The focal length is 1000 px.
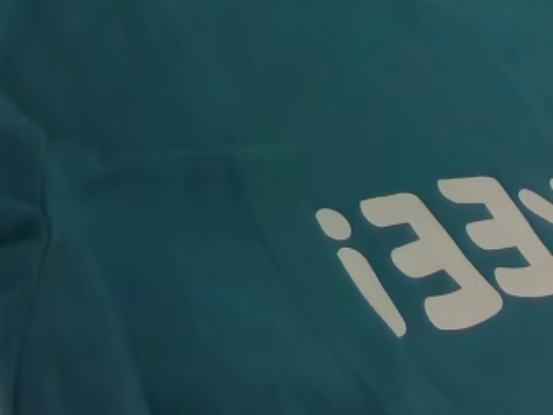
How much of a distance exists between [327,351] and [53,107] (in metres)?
0.112

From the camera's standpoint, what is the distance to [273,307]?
0.294 metres

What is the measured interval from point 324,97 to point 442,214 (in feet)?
0.202

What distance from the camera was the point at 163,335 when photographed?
10.52 inches

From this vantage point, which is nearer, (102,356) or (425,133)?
(102,356)

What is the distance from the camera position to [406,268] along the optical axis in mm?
334

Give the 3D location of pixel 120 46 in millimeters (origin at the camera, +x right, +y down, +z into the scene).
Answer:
(-54, -56, 342)

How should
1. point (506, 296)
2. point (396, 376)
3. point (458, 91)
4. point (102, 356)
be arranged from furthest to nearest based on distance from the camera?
point (458, 91) → point (506, 296) → point (396, 376) → point (102, 356)

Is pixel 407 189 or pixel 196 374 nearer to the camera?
pixel 196 374

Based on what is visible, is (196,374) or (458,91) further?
(458,91)

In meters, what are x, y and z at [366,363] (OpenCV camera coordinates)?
(0.026, 0.045, 0.297)

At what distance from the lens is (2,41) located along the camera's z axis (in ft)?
1.039

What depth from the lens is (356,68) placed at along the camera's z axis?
399 millimetres

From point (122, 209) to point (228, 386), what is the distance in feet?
0.203

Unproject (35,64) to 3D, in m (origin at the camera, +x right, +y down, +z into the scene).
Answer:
(-0.078, -0.046, 0.317)

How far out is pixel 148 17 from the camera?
36.1cm

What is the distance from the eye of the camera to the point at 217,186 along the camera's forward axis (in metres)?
0.318

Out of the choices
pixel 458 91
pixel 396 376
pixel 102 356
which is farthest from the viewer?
pixel 458 91

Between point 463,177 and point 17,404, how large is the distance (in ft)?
0.665

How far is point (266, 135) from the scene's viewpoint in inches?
13.64

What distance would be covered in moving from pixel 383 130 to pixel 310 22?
6.0 centimetres

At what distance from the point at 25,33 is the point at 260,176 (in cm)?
9.1

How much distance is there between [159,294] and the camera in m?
0.276
